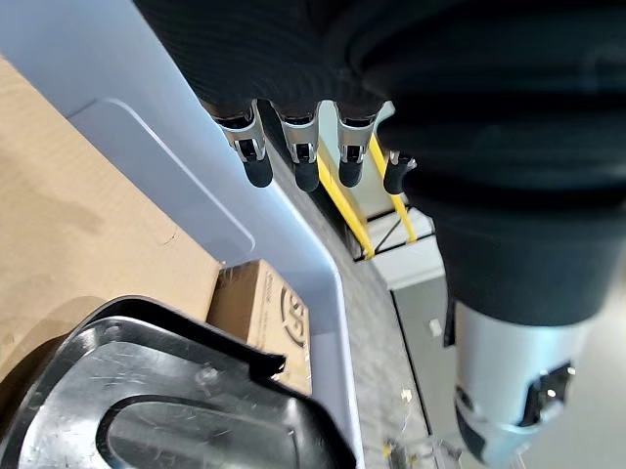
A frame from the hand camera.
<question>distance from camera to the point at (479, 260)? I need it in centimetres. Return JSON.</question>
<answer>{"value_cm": 6.0}</answer>
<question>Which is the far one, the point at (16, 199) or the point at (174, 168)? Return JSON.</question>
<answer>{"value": "point at (174, 168)"}</answer>
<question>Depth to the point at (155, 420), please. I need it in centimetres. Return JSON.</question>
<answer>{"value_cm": 19.5}</answer>
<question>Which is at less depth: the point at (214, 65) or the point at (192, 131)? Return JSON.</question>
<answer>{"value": "point at (214, 65)"}</answer>
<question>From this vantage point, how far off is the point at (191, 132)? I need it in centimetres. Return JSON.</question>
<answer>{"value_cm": 32.6}</answer>
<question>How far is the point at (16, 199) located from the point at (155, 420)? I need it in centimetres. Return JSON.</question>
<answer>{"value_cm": 16.0}</answer>
